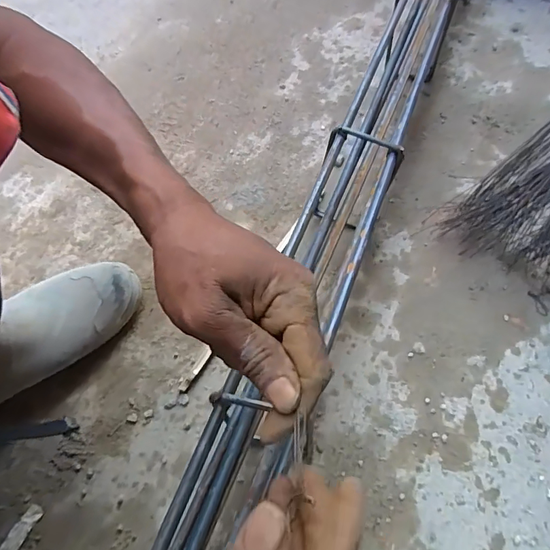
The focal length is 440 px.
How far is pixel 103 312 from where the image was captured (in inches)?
18.90

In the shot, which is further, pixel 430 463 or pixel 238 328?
pixel 430 463

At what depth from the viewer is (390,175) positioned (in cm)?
40.8

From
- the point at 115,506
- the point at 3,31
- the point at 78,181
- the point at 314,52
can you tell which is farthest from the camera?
the point at 314,52

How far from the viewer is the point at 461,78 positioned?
61.0cm

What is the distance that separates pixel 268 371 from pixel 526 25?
0.75 meters

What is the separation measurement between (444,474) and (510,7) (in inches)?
28.57

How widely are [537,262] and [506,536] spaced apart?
0.26m

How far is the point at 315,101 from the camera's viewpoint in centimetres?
63.1

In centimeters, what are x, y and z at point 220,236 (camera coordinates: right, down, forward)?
(-2.5, -1.9, 21.3)

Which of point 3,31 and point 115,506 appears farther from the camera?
point 115,506

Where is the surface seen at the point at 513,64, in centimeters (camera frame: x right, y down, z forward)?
(36.0, -31.8, 61.1)

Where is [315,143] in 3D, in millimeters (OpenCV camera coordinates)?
(57, -184, 594)

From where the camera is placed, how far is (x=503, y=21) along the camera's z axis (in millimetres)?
663

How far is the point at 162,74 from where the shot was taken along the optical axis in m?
0.71

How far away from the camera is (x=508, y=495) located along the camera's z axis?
0.38 m

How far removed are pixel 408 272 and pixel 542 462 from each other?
214 millimetres

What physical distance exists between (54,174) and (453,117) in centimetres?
56.5

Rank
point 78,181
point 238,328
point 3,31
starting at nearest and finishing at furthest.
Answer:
point 238,328
point 3,31
point 78,181

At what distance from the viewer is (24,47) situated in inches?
10.81

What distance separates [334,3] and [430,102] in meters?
0.31

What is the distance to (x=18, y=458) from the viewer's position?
0.44m

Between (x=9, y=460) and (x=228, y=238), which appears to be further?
(x=9, y=460)
